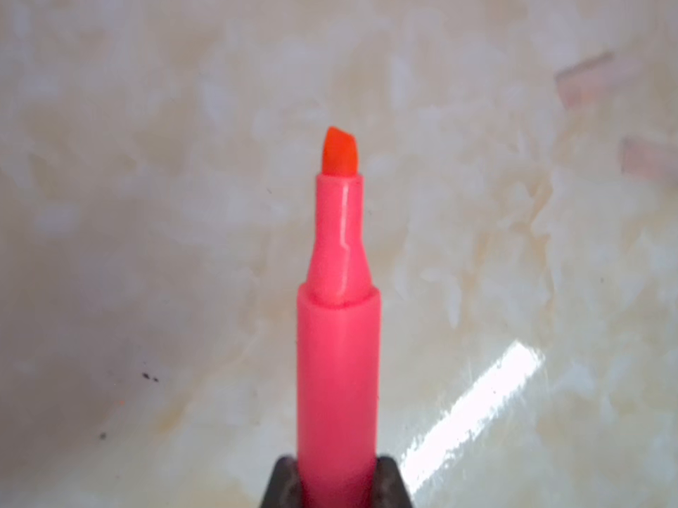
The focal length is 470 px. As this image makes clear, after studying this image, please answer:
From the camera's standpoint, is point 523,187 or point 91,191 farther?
point 523,187

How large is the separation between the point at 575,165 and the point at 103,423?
22.9 cm

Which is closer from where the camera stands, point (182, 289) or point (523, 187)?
point (182, 289)

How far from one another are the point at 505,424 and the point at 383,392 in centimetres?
5.6

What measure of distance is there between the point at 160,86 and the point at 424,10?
125mm

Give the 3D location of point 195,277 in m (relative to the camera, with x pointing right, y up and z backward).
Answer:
(-0.058, -0.008, -0.192)

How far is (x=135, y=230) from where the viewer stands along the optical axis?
0.19 metres

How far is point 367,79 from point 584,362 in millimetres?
155

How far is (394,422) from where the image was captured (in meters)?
0.20

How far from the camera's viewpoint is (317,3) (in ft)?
0.68

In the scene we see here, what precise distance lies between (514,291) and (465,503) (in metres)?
0.09

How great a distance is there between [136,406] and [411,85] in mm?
171

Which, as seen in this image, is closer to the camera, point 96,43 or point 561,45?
point 96,43

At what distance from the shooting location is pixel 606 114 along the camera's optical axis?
0.749ft

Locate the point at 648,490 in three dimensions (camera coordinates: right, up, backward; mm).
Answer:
(138, -97, -220)

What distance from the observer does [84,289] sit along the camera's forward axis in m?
0.18

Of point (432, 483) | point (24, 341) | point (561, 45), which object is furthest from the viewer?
point (561, 45)

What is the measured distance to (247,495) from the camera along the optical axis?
0.19 metres

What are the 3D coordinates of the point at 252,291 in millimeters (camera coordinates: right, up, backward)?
(-36, -14, -196)

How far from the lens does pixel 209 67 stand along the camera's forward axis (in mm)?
198

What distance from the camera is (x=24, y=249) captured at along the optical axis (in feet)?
0.60

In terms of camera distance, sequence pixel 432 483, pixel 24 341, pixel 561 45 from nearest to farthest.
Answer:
pixel 24 341
pixel 432 483
pixel 561 45

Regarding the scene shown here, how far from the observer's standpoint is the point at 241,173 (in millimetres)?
198
